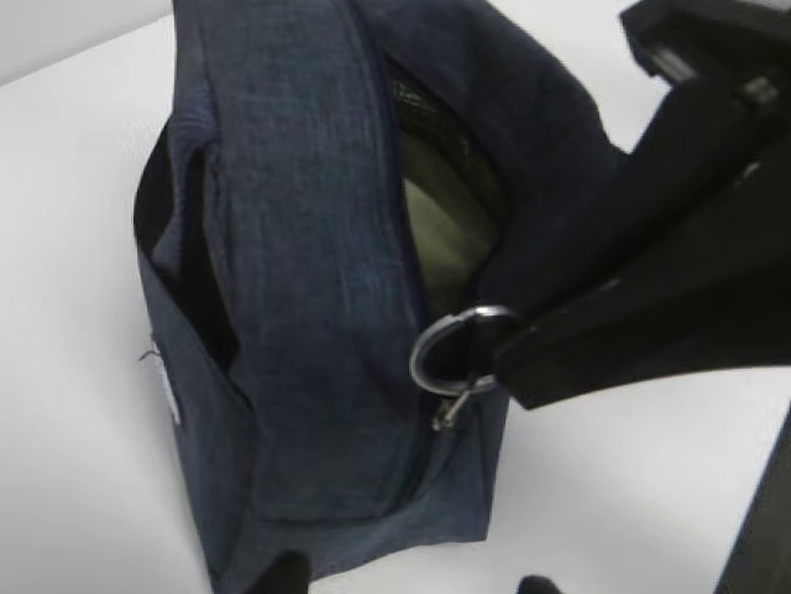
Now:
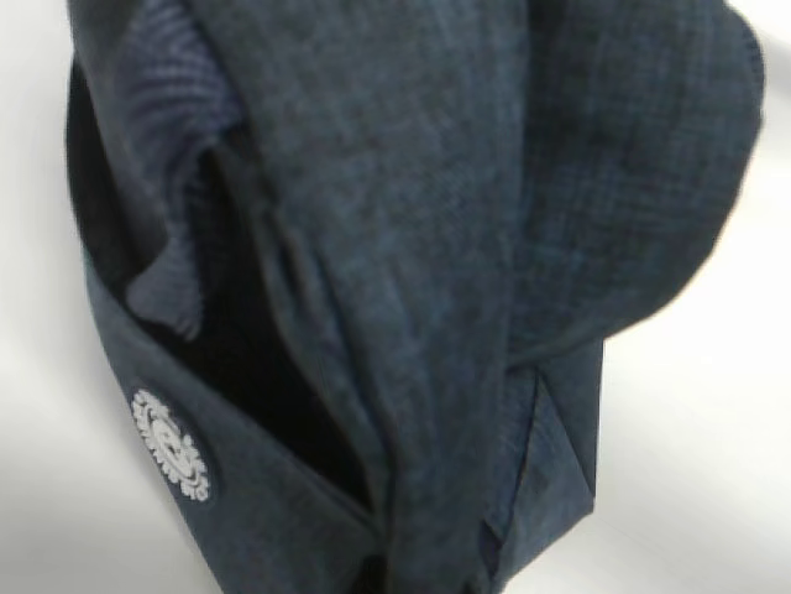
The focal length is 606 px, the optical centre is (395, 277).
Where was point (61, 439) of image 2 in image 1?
[136, 430]
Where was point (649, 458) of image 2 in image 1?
[598, 465]
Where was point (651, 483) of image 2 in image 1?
[598, 485]
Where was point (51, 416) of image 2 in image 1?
[130, 413]
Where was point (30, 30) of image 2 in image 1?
[130, 132]
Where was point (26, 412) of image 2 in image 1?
[113, 410]
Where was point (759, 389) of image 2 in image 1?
[700, 413]
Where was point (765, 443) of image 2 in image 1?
[703, 458]
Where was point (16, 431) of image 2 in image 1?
[105, 423]
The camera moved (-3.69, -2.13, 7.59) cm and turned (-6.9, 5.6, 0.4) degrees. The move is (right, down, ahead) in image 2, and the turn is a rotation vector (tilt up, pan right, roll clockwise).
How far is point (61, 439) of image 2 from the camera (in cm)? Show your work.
In image 1: (136, 430)
Lens distortion: small
Without the rotation = (136, 430) rotated by (6.9, -5.6, -0.4) degrees = (71, 362)
Parallax in y = 362 − 439 = -77 px
Pixels from centre = 362 − 277 = 85 px
Depth = (focal length × move down − pixels from centre × move ahead) ÷ parallax = (606 × (-2.13) − 85 × 7.59) ÷ (-77) = (-1290.78 − 645.15) ÷ (-77) = -1935.93 ÷ (-77) = 25.1 cm
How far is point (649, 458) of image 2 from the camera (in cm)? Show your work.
In image 1: (598, 465)
Lens distortion: small
Without the rotation = (598, 465) rotated by (6.9, -5.6, -0.4) degrees = (530, 382)
Parallax in x = 530 − 649 = -119 px
Pixels from centre = 530 − 395 = 135 px
Depth = (focal length × move right − pixels from centre × move ahead) ÷ parallax = (606 × (-3.69) − 135 × 7.59) ÷ (-119) = (-2236.14 − 1024.65) ÷ (-119) = -3260.79 ÷ (-119) = 27.4 cm
